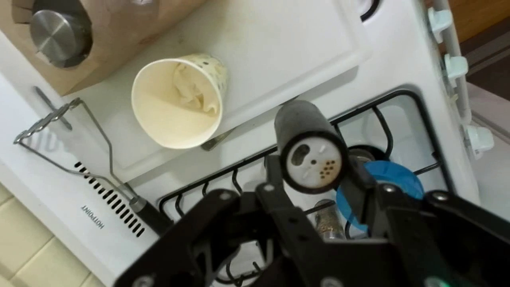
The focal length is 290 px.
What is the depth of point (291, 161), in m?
0.157
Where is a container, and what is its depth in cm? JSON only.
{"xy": [302, 115], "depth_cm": 17.8}
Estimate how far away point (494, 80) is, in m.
1.057
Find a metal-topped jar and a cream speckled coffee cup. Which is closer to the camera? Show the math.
Metal-topped jar: at (60, 36), depth ≈ 27.3 cm
Cream speckled coffee cup: at (163, 124), depth ≈ 30.4 cm
Compare the depths: 27.3 < 30.4
Closer: metal-topped jar
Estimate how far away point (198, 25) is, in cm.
34.2
